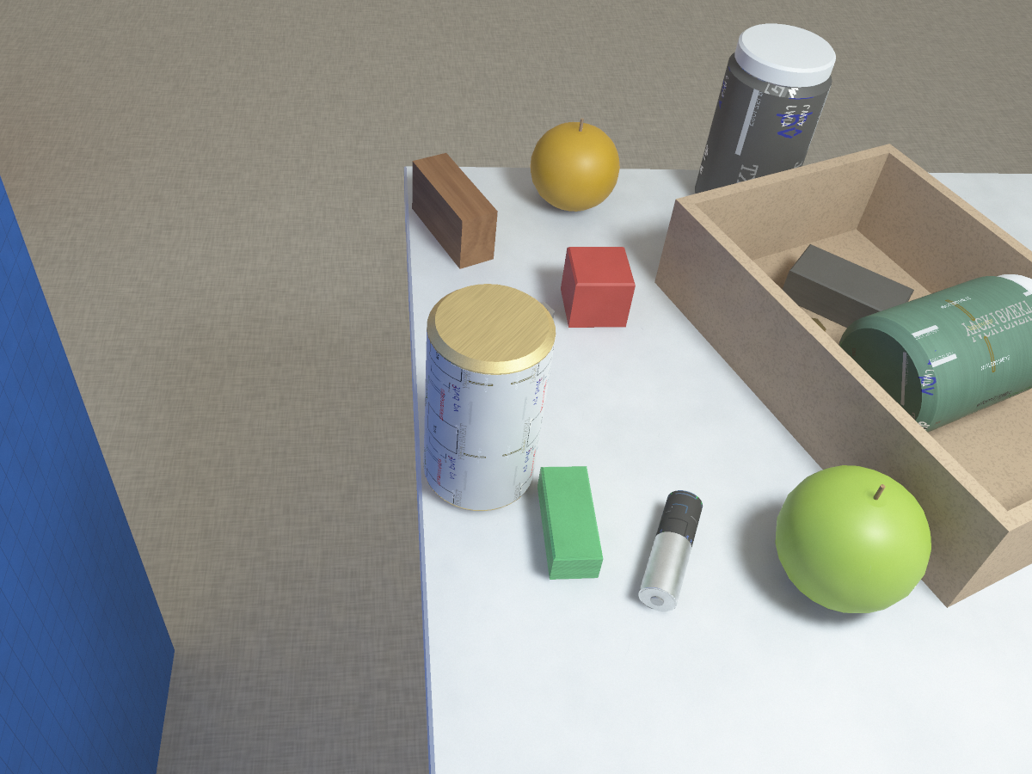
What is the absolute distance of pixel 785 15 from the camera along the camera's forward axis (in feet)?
9.56

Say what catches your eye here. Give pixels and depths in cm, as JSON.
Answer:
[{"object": "block", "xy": [453, 210], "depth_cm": 67.1}]

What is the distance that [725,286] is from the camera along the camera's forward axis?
62.7 centimetres

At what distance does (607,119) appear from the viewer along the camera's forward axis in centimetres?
240.7

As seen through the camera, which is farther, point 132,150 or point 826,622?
point 132,150

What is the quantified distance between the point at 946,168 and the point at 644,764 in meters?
2.30

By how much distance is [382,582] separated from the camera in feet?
4.71

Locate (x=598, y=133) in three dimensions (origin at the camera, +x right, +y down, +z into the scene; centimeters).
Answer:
(6.3, -19.3, 72.1)

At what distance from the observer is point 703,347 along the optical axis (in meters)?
0.66

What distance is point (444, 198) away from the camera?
0.68 meters

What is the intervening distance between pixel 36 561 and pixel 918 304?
735mm

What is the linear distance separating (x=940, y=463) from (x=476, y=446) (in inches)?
9.72

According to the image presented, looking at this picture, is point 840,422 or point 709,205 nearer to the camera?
point 840,422

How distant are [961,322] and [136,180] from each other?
74.89 inches

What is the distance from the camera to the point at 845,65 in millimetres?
2721

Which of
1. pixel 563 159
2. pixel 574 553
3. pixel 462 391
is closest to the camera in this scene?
pixel 462 391

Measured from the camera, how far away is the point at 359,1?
2.74m

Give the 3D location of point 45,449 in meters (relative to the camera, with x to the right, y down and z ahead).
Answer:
(-0.421, 0.056, 0.846)
